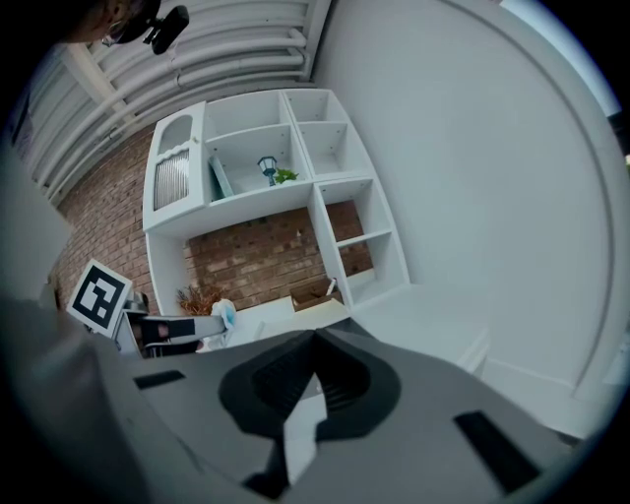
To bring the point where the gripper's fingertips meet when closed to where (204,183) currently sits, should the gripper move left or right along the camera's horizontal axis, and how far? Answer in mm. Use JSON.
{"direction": "left", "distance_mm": 409}

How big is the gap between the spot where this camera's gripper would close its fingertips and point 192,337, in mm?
151

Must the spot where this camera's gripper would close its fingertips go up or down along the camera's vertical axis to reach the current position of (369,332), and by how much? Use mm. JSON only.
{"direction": "down", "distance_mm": 107}

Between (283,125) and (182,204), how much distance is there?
52.5cm

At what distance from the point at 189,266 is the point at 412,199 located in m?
1.16

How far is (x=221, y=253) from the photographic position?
72.1cm

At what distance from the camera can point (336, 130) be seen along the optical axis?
633mm

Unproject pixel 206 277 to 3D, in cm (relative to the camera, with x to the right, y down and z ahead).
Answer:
(-59.9, 13.3, 69.2)

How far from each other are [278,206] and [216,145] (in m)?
0.40

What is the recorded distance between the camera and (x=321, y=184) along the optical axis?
54.0 centimetres

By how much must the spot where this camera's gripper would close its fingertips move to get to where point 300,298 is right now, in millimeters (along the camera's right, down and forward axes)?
(-65, 153, 536)

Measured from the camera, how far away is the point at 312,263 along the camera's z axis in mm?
824

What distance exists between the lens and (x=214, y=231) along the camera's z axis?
71.9 cm

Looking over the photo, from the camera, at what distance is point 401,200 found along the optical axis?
0.59 m

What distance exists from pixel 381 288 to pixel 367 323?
0.995ft

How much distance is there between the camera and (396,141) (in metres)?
0.51

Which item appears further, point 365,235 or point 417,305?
point 365,235

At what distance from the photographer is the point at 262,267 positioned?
765 millimetres

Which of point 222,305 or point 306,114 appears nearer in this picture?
point 222,305

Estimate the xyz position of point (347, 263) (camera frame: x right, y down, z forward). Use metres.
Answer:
(0.181, 0.062, 0.851)

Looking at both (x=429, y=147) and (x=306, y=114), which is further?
(x=306, y=114)

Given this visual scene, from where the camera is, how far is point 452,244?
436 mm

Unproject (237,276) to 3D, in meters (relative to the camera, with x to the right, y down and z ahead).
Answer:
(-0.421, 0.125, 0.731)

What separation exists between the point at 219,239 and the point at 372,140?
0.95 m

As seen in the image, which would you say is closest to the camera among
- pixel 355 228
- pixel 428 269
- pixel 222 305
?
pixel 222 305

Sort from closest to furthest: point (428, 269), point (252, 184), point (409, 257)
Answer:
point (428, 269), point (409, 257), point (252, 184)

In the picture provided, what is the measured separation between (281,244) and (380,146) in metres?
0.71
